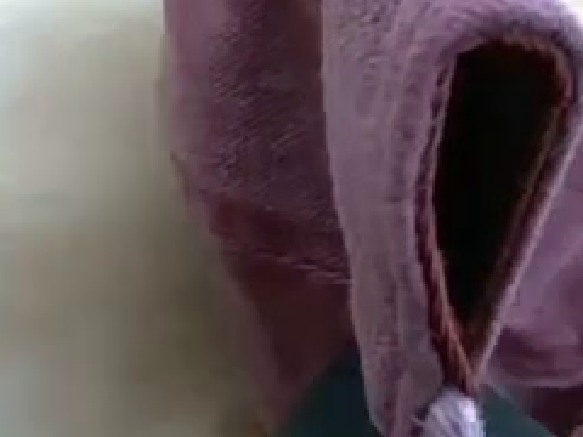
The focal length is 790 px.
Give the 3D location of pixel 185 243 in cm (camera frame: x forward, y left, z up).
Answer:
(15.3, 2.0, -0.5)

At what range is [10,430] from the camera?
123mm

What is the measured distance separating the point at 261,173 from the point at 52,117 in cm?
4.1

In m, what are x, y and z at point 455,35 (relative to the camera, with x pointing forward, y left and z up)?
(0.073, -0.015, 0.017)

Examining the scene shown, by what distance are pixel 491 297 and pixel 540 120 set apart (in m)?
0.02

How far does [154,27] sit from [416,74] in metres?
0.10

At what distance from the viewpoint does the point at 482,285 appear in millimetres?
82

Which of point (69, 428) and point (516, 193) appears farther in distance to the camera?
point (69, 428)

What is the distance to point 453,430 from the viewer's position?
0.237 feet

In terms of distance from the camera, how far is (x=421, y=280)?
3.00 inches

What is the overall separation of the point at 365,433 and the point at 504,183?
0.03 metres

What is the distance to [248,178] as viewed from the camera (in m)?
0.13

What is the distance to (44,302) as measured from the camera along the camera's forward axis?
0.434ft

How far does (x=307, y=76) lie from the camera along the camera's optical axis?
0.12 meters

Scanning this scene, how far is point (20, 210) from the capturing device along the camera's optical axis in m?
0.14

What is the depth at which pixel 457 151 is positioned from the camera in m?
0.09

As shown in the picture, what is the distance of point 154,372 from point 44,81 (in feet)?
0.18

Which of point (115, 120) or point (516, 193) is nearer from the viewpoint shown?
point (516, 193)

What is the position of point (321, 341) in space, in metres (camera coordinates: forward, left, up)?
(0.134, -0.005, -0.021)

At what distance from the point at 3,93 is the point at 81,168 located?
18 millimetres
